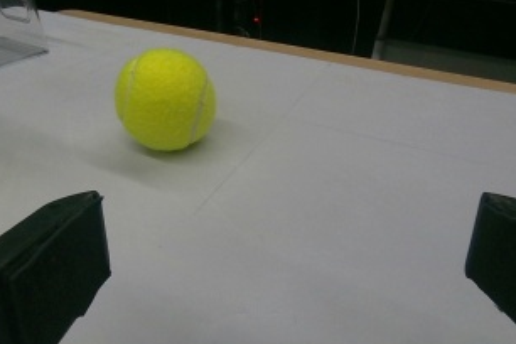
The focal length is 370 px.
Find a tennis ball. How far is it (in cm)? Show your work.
Position in the image: (166, 96)
Opposite edges: (115, 99), (215, 99)
Span in the image = 215 - 115 = 100 px
True span ~ 6.2 cm
Depth = focal length * true span / span in the image = 370 * 6.2 / 100 = 22.9 cm
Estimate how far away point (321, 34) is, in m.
1.616
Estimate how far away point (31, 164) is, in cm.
24.1
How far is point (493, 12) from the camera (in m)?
1.273
